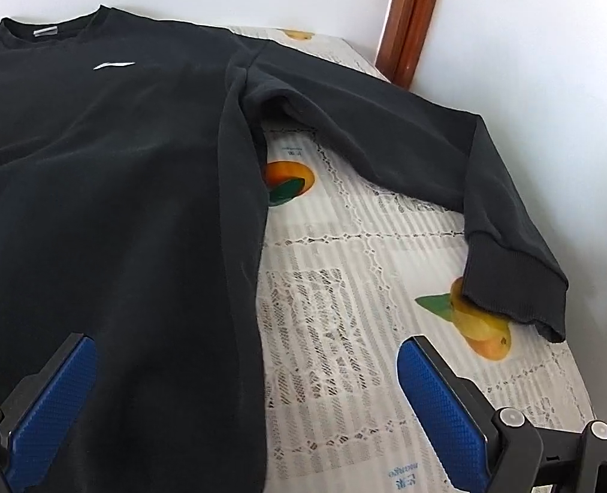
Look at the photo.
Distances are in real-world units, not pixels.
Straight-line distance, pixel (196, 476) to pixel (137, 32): 19.1 inches.
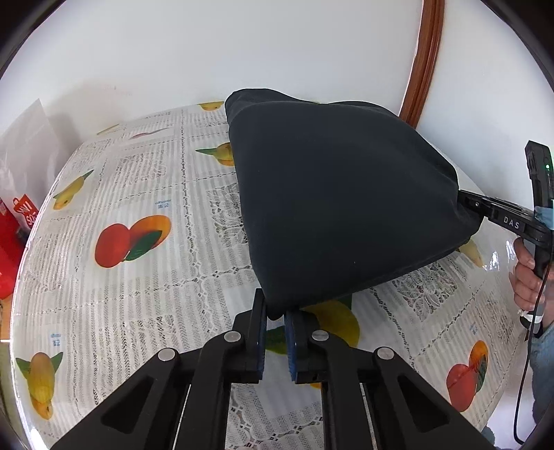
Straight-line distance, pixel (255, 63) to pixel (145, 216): 16.8 inches.
